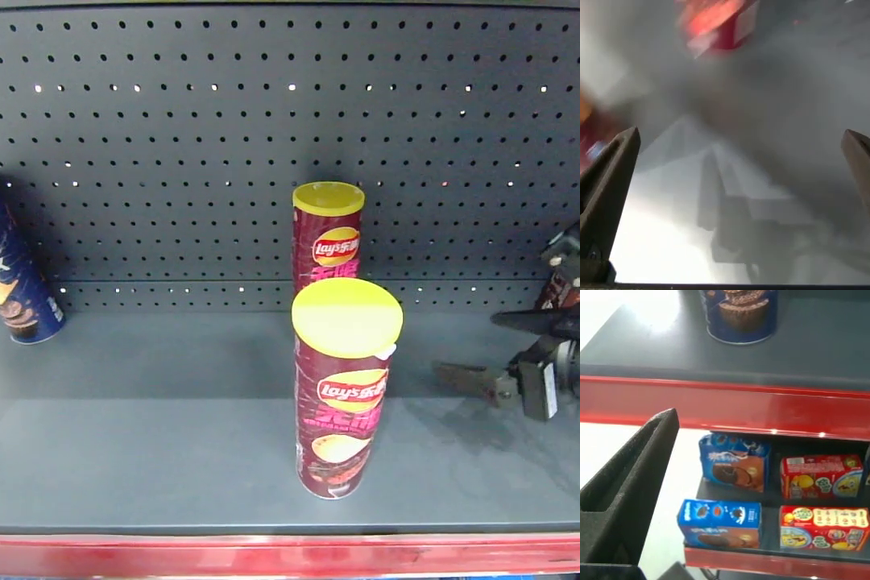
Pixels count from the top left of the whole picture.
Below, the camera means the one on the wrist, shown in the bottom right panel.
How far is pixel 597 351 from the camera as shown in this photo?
0.855ft

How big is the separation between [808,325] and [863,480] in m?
0.372

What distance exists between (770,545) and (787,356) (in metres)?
0.337

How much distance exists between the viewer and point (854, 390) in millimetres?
207

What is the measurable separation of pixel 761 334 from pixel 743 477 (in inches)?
13.23

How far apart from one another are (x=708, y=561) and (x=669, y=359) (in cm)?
37.8

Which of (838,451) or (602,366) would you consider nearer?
(602,366)

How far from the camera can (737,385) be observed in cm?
22.5

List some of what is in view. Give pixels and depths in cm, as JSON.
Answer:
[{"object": "red shelf lip", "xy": [819, 408], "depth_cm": 21.5}]

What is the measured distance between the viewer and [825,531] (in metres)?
0.430

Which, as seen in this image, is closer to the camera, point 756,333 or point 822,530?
point 756,333

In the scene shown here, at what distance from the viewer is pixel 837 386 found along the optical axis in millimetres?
208

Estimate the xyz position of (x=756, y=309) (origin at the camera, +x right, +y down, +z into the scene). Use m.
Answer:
(0.024, -0.094, 0.230)

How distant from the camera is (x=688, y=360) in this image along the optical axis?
0.790 feet

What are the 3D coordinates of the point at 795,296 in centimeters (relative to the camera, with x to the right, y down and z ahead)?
(6.9, -13.5, 29.4)

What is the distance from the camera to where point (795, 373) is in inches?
8.55

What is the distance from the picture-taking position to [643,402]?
0.247m
